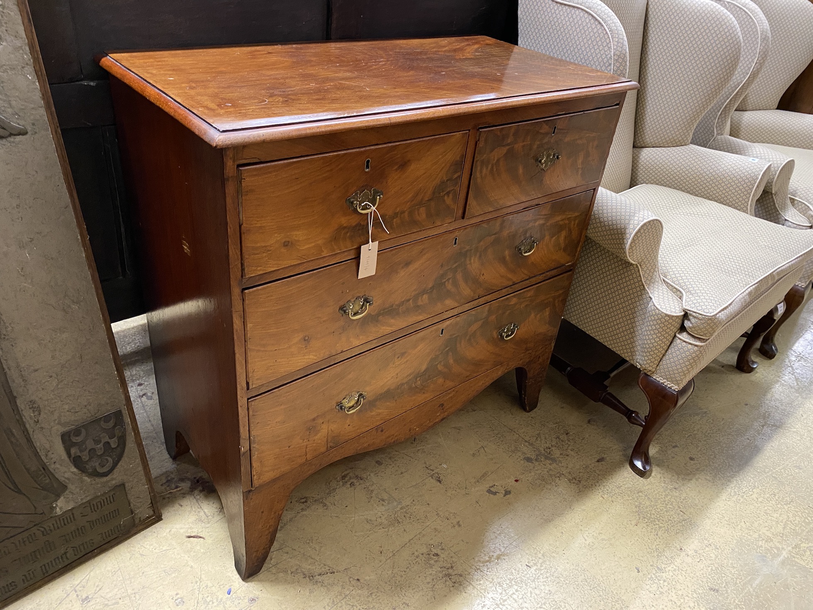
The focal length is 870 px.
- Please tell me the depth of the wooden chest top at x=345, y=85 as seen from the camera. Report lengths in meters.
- Approximately 1.75 m
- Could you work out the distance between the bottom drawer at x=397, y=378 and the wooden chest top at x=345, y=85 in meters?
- Approximately 0.70 m
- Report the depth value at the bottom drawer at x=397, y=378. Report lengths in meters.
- Approximately 2.06 m
